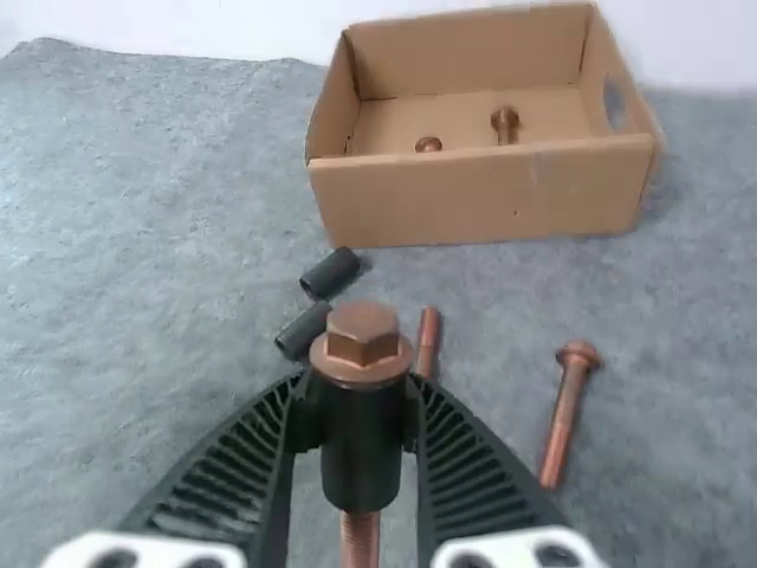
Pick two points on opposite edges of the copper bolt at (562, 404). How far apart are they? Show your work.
True span ≈ 6.5 cm
Edges: (540, 468), (585, 341)
Span in the image = sqrt((585 - 540)^2 + (468 - 341)^2) = 135 px
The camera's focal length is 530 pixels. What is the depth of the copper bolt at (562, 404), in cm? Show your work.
Distance = focal length * true span / span in the image = 530 * 6.5 / 135 = 25.5 cm
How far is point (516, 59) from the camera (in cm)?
42.9
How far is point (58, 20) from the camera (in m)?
0.608
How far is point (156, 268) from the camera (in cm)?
35.9
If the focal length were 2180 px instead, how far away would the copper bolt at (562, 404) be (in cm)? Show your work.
Distance = focal length * true span / span in the image = 2180 * 6.5 / 135 = 105.0 cm
